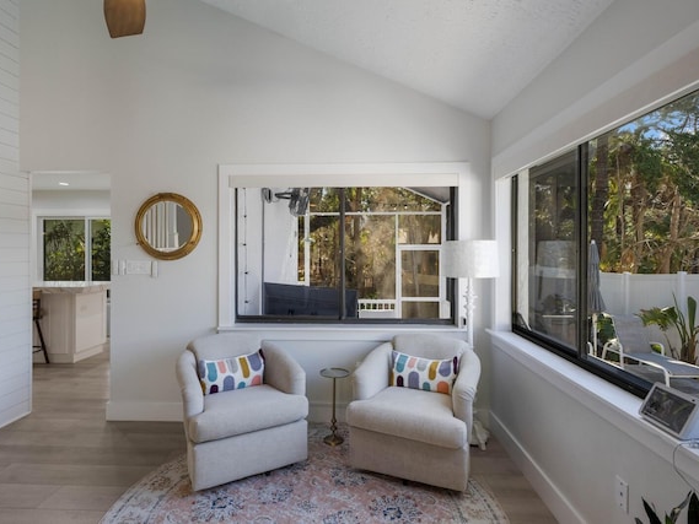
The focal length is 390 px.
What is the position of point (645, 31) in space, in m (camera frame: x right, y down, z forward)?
(1.11, -0.87, 1.52)

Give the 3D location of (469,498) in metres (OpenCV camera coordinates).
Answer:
(0.66, 1.31, 2.19)

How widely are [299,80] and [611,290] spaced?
8.53ft

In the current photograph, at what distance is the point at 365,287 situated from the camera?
3674mm

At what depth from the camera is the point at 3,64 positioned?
298 centimetres

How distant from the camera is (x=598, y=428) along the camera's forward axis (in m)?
1.78

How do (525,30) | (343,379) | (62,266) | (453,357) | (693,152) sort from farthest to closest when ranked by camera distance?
1. (62,266)
2. (343,379)
3. (453,357)
4. (525,30)
5. (693,152)

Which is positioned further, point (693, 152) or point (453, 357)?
point (453, 357)

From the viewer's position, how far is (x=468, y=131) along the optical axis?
314 centimetres

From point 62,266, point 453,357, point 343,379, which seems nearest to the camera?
point 453,357

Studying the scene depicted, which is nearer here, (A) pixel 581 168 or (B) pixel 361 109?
(A) pixel 581 168

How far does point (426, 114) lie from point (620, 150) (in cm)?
155

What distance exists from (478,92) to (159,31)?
2.56 meters

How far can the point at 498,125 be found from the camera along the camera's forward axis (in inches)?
118

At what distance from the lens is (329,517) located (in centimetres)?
200

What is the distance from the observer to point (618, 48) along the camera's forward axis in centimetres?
168

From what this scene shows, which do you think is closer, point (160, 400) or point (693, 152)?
point (693, 152)

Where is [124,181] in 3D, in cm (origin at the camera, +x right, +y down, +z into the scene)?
(-183, -66, 312)

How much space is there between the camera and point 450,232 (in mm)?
3319

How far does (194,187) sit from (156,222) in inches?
16.6

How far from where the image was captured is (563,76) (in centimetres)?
212

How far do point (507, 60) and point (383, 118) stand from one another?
1.03m

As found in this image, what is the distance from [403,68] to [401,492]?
279cm
